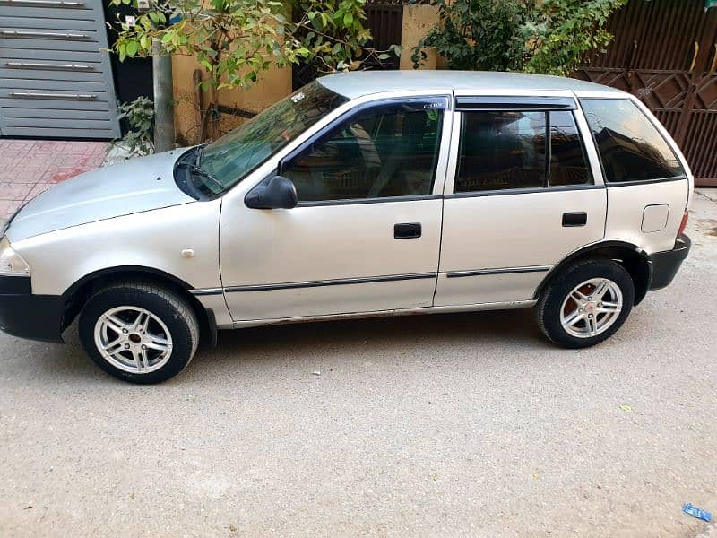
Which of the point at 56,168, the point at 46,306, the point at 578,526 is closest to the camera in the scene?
the point at 578,526

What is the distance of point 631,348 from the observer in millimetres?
4121

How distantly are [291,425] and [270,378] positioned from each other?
477mm

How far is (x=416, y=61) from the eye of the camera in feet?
22.1

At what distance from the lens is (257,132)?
12.5 ft

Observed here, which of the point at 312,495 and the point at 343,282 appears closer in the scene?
the point at 312,495

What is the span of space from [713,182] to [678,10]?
2.39 metres

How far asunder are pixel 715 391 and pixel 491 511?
1953 mm

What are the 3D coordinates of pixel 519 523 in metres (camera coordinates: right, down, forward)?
(0.74, 1.17, 2.64)

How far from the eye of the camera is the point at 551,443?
10.3ft

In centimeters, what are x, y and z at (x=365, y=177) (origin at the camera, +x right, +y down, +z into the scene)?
(4, -54, 338)

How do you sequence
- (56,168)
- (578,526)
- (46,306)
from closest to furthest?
(578,526)
(46,306)
(56,168)

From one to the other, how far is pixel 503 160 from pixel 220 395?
2.24 metres

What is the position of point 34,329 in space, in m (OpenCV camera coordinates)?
(-1.82, 0.34, 3.20)

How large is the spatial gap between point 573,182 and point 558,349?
120 centimetres

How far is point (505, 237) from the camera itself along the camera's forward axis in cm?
355

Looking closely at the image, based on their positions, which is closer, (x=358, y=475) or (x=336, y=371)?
(x=358, y=475)

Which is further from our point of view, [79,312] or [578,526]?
[79,312]

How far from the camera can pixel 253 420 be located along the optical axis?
3.20m

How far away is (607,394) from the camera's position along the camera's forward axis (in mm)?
3570

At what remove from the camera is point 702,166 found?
7961 mm

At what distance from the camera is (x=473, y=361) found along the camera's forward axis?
3.86 metres

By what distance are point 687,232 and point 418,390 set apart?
4.57 metres
